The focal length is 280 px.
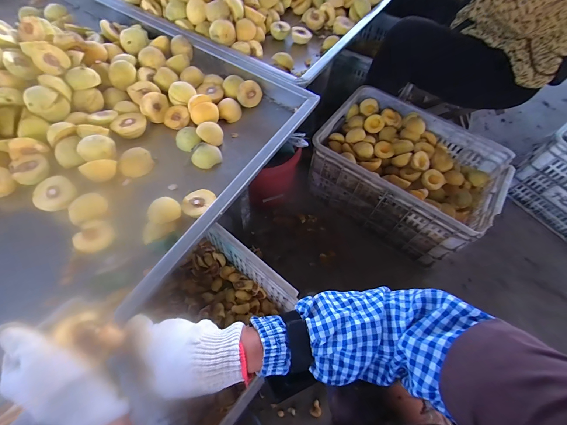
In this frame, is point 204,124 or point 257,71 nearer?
point 204,124

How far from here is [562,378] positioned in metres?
0.189

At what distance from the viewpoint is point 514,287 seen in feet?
3.154

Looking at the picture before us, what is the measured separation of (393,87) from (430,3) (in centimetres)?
50.0

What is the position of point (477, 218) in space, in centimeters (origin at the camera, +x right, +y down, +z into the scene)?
(57.3, 1.9, 81.7)

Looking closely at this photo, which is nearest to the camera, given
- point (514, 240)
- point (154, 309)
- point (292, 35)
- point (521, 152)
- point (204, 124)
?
point (154, 309)

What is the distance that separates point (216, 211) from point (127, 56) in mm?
472

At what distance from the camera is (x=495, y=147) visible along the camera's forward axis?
2.945 feet

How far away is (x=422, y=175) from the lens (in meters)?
0.873

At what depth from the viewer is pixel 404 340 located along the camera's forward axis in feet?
0.875

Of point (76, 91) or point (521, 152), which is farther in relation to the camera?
point (521, 152)

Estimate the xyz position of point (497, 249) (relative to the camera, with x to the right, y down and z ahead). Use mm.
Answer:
(814, 142, 1051)

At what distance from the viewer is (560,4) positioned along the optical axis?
636 mm

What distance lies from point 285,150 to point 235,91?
0.217 m

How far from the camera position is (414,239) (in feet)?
2.865

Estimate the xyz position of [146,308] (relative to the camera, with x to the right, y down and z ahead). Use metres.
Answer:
(-0.190, 0.133, 0.382)

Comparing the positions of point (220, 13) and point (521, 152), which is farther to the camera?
point (521, 152)

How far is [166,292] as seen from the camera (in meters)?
0.407

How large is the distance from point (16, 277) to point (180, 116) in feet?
1.378

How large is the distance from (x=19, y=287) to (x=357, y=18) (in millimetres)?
1060

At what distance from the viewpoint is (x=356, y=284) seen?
112.3 centimetres

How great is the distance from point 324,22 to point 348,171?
0.475 metres

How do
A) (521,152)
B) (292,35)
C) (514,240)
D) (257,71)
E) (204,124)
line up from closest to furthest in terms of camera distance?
(204,124)
(257,71)
(292,35)
(514,240)
(521,152)
